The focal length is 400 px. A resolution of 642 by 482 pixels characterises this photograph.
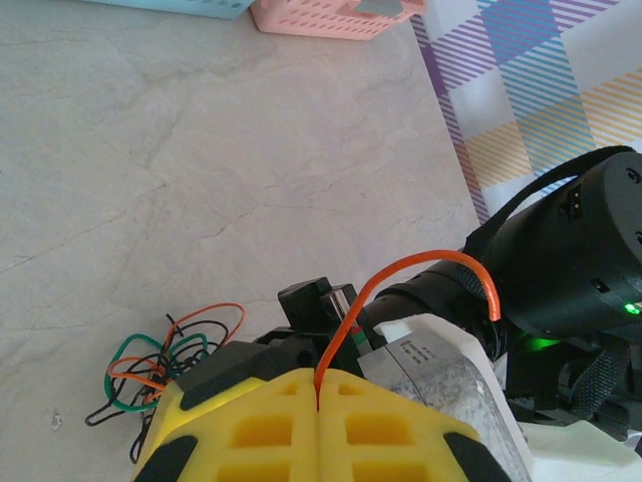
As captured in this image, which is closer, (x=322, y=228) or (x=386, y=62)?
(x=322, y=228)

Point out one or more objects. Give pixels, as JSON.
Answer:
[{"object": "orange cable", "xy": [419, 256]}]

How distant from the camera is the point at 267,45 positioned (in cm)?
38.3

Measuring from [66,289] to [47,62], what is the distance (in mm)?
145

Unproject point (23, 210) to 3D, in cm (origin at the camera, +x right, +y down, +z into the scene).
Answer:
(-16.8, -1.8, 22.4)

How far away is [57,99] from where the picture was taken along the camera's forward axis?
0.813 ft

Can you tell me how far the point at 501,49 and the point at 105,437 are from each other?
69.0 centimetres

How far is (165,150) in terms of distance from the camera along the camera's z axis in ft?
0.953

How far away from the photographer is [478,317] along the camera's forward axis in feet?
0.594

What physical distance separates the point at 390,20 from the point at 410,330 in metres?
0.427

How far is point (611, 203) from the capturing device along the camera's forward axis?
128 mm

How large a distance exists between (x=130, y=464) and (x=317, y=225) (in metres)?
0.237

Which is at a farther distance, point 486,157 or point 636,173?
point 486,157

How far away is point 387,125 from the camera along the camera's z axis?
1.640 ft

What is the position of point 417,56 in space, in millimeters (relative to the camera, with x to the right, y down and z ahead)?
(156, -282, 595)

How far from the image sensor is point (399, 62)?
555 millimetres

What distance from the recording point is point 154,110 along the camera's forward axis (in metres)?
0.291
